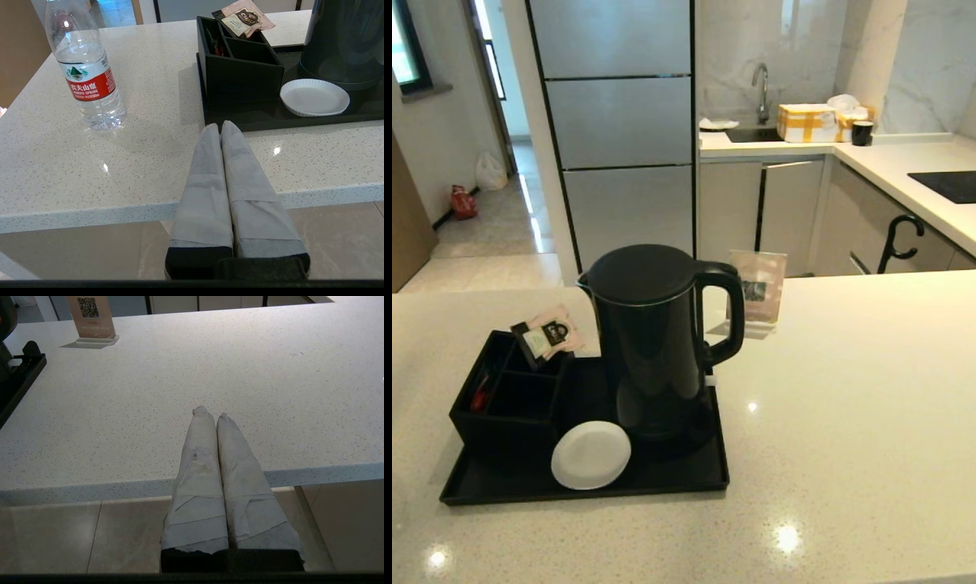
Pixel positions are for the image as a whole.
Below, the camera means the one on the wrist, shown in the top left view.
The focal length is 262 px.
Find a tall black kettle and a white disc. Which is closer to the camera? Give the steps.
Tall black kettle: pixel (355, 38), depth ~ 39.0 cm
White disc: pixel (315, 97), depth ~ 43.3 cm
Comparison: 39.0 < 43.3
Closer: tall black kettle
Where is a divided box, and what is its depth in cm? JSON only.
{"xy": [239, 68], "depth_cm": 38.5}
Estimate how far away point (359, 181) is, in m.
0.315
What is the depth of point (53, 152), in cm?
39.0
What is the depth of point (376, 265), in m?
1.129
